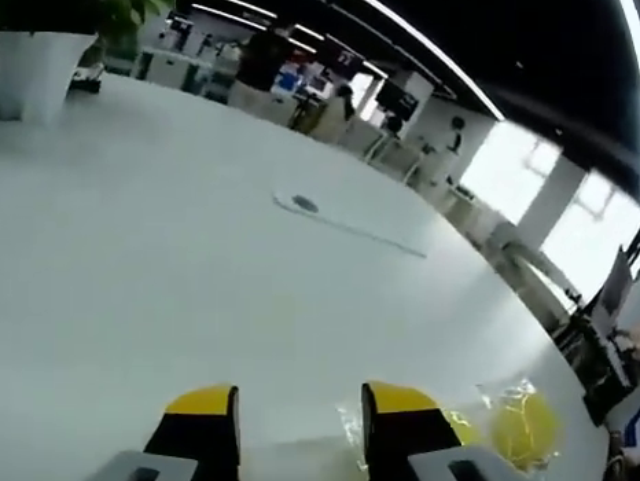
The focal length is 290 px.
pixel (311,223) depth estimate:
37.5cm.
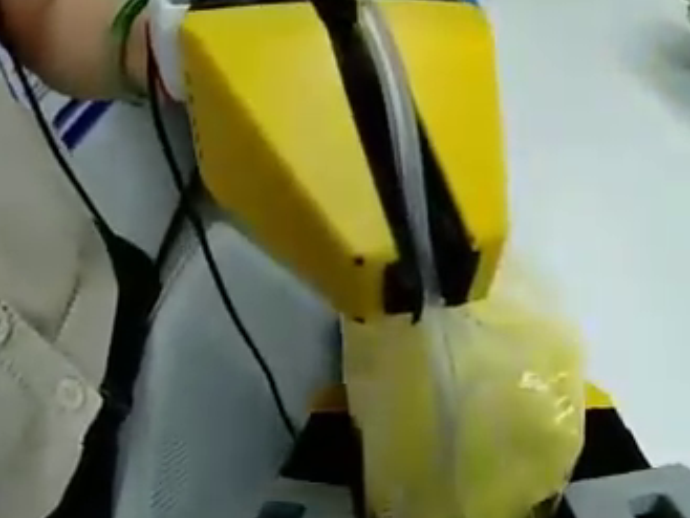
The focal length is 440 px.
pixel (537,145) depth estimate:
54.5cm.
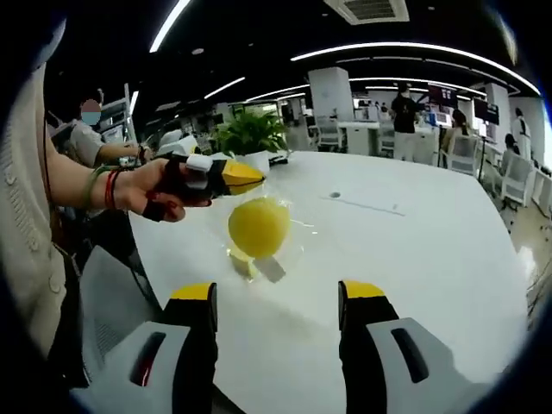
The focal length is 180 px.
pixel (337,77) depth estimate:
413.1cm.
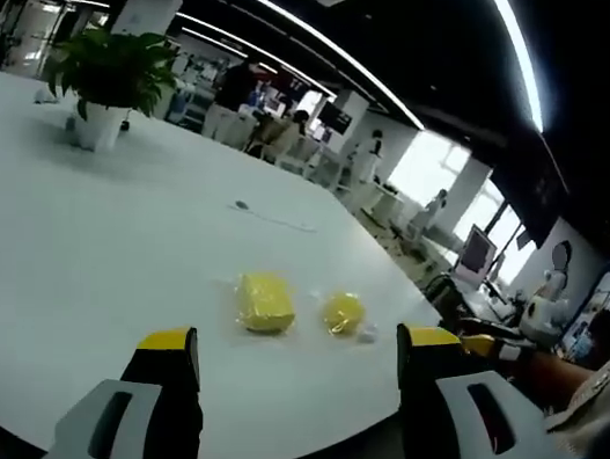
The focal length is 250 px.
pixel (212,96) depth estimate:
268.6cm.
